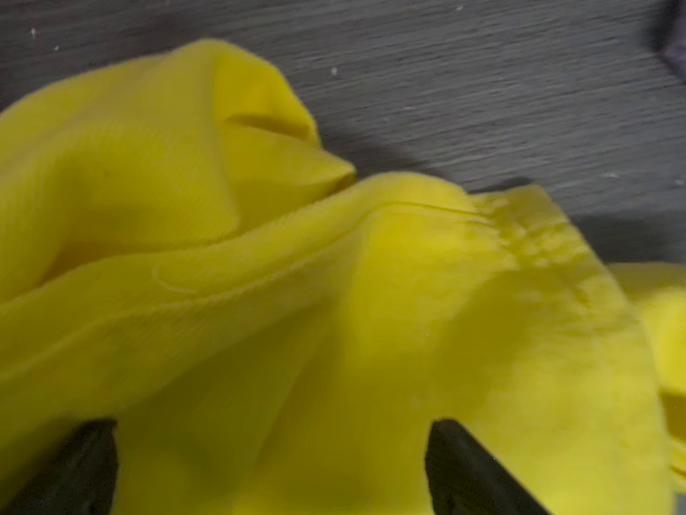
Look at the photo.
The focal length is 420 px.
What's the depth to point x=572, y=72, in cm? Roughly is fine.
18 centimeters
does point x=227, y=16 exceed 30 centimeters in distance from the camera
no
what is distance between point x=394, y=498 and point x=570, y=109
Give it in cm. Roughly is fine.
15 centimeters
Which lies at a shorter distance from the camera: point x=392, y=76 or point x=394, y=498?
point x=394, y=498
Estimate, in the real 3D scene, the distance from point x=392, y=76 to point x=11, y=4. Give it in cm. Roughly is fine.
16 centimeters
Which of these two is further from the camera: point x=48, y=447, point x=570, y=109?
point x=570, y=109
